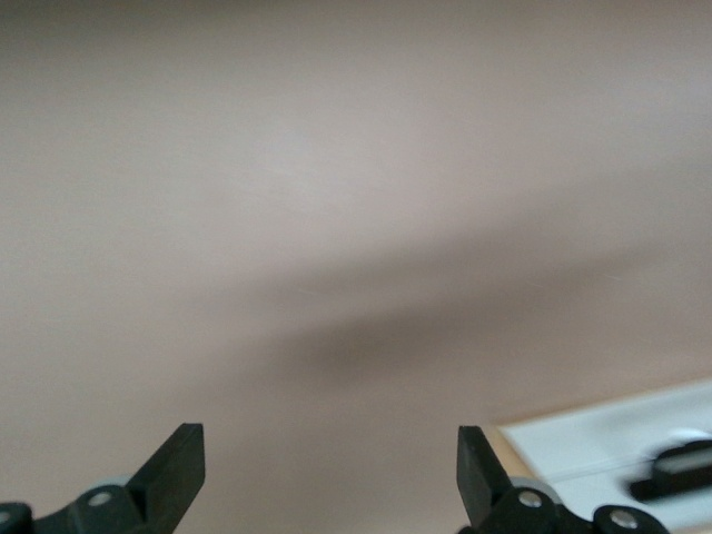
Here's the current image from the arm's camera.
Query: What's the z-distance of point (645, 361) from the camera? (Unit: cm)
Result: 52.1 centimetres.
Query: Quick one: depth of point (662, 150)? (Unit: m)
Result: 0.481 metres.
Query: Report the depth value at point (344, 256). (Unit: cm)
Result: 47.6 centimetres.
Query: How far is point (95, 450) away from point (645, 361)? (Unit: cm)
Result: 66.1 centimetres.
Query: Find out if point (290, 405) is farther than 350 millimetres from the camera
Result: Yes.
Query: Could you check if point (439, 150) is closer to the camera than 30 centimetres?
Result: No.
